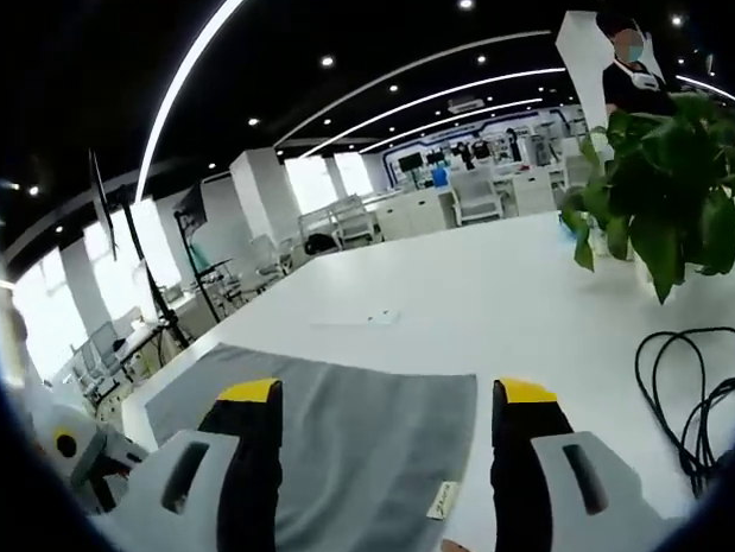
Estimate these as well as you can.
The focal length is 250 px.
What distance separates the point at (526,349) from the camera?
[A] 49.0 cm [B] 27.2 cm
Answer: [B]
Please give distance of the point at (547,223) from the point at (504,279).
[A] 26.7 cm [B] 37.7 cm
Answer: [B]
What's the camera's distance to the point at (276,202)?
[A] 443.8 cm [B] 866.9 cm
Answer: [A]
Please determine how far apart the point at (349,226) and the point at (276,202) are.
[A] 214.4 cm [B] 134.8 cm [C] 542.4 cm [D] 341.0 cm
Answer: [A]
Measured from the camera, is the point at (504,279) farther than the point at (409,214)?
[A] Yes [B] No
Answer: [B]
